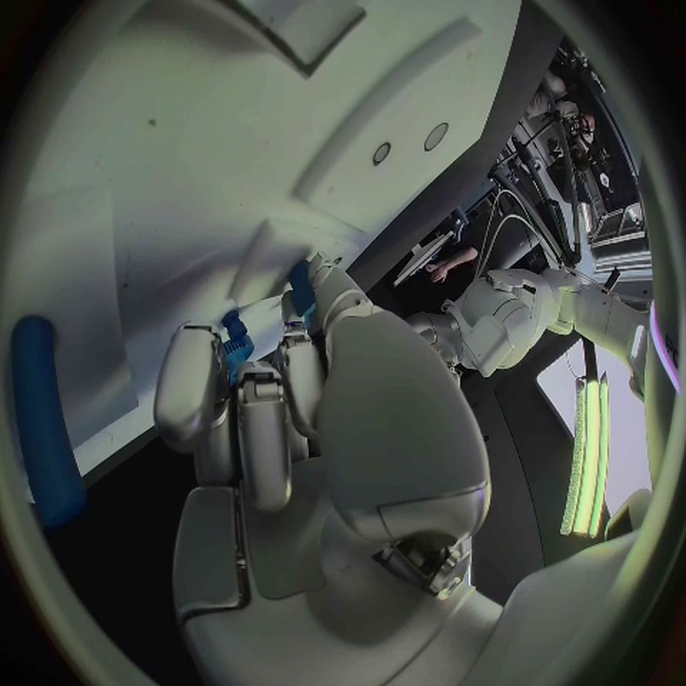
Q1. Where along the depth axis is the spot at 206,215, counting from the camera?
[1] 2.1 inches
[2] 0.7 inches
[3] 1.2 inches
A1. 1

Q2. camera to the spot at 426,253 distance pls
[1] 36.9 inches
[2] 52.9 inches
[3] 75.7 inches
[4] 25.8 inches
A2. 2

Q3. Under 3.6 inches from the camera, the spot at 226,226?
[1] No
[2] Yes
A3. 2

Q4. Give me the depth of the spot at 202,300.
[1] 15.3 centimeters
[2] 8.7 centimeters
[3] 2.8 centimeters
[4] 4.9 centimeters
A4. 2

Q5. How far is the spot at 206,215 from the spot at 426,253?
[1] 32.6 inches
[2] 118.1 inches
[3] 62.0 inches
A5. 3

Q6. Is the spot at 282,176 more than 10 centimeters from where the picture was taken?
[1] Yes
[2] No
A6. 2

